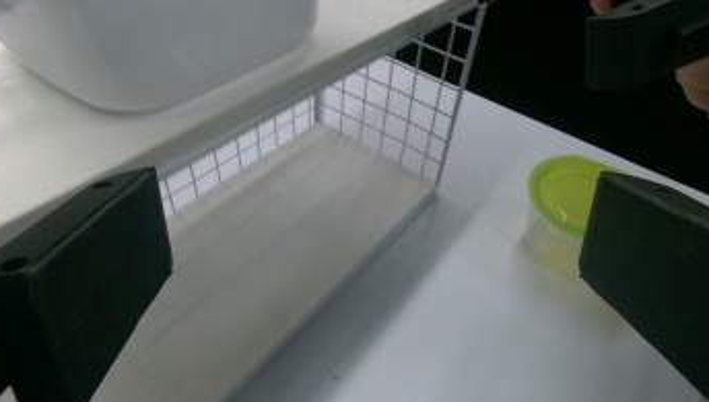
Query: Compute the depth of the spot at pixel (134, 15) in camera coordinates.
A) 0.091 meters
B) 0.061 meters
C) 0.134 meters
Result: C)
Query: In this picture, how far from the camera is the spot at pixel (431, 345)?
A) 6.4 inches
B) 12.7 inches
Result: B)
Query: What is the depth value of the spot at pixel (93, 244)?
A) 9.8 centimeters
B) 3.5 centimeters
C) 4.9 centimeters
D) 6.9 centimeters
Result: D)
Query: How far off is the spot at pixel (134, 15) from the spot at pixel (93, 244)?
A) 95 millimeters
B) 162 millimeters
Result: A)
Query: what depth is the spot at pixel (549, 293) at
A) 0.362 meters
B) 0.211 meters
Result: A)
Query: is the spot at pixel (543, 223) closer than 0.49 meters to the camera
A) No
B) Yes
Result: B)
